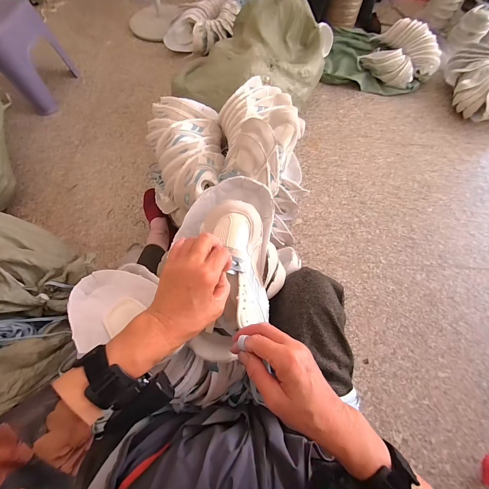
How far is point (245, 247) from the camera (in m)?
0.357
